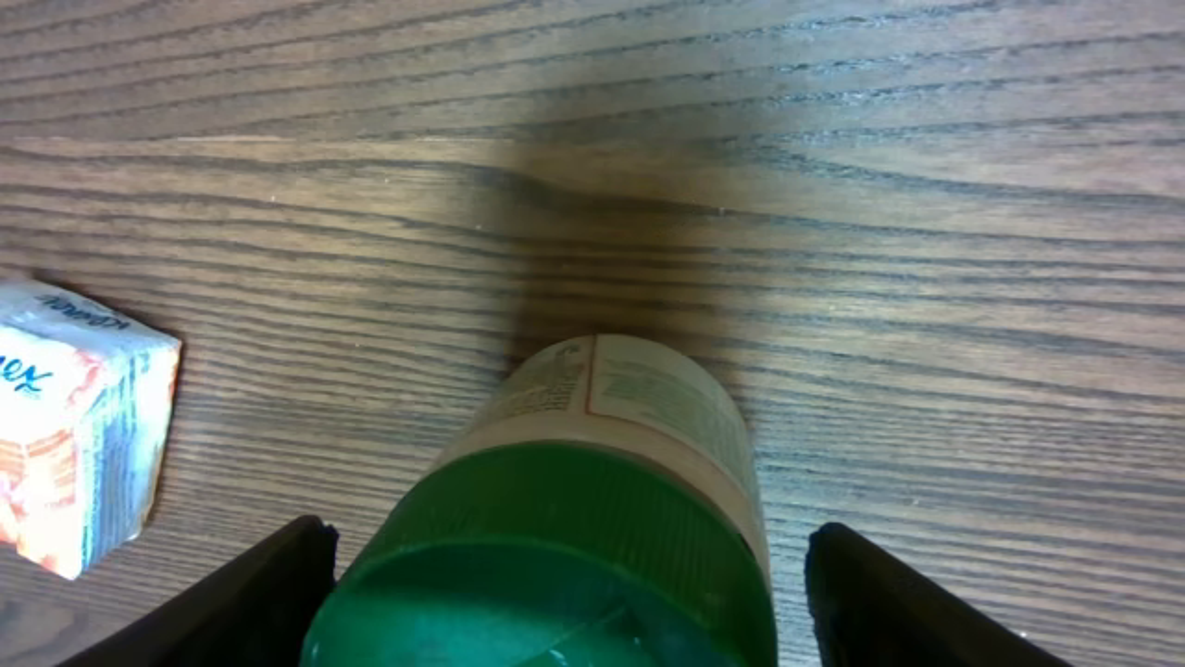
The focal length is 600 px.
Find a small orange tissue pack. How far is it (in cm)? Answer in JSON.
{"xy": [87, 364], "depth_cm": 15.1}
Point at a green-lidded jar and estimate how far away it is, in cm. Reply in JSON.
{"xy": [569, 553], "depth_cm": 6.7}
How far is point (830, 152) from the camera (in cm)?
12.9
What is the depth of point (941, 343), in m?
0.135
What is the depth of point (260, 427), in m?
0.177
